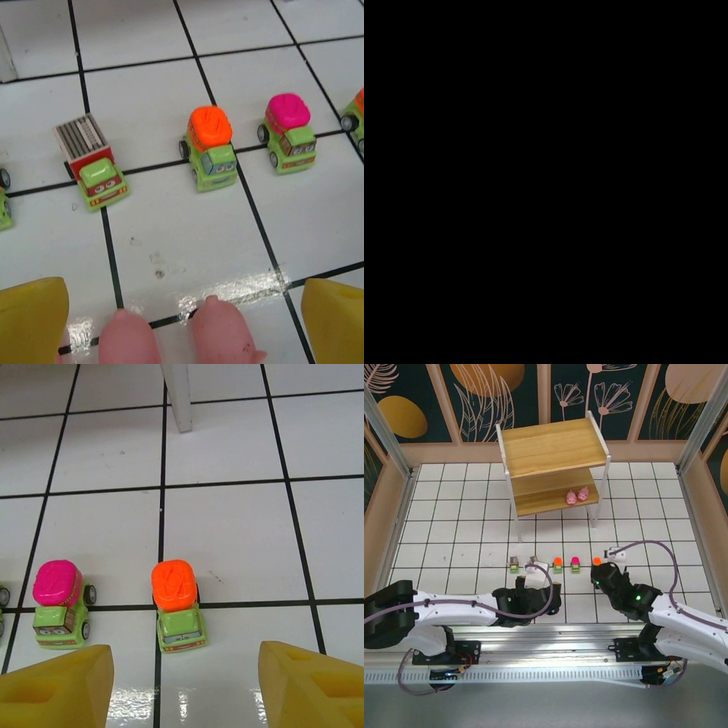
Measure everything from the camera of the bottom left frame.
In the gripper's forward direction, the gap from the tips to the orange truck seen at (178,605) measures 7 centimeters.
